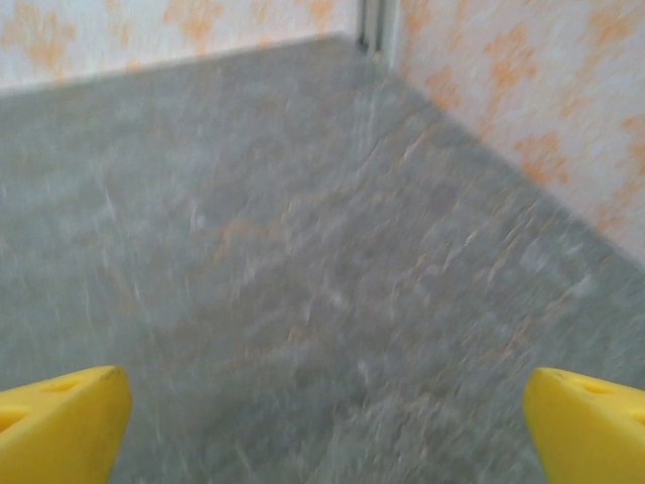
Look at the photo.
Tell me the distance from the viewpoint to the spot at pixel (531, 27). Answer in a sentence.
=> It's about 0.306m away.
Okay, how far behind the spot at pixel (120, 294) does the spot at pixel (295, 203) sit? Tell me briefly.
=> About 0.050m further away.
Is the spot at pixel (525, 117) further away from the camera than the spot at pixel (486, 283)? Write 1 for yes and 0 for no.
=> 1
